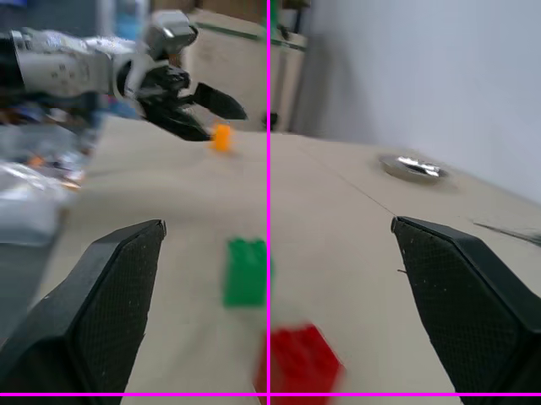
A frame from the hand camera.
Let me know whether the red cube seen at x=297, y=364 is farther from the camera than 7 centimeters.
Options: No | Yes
Yes
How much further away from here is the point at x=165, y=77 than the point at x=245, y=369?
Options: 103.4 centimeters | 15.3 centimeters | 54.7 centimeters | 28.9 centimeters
15.3 centimeters
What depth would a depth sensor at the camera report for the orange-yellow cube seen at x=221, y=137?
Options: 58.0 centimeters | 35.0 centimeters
58.0 centimeters
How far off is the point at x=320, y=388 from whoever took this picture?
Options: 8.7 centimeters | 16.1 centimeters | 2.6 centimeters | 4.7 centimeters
16.1 centimeters
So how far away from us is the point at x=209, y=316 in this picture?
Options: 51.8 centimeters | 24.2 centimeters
24.2 centimeters
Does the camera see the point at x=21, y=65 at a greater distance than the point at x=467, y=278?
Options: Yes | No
Yes
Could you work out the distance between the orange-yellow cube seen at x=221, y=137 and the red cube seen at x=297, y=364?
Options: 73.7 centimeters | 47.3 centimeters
47.3 centimeters
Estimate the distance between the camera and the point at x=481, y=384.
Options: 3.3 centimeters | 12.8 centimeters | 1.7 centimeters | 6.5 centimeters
6.5 centimeters
